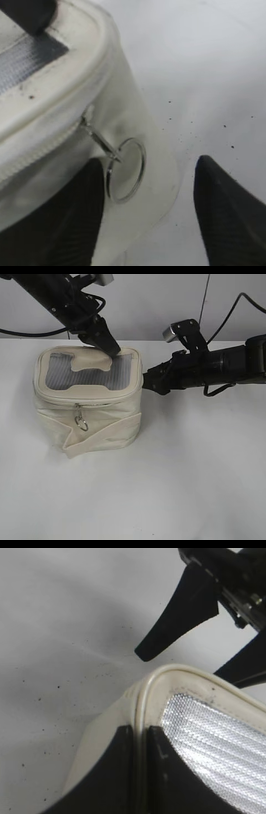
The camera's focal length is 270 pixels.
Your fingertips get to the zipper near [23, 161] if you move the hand 1.5 inches left, 1.2 inches up and 1.2 inches back.
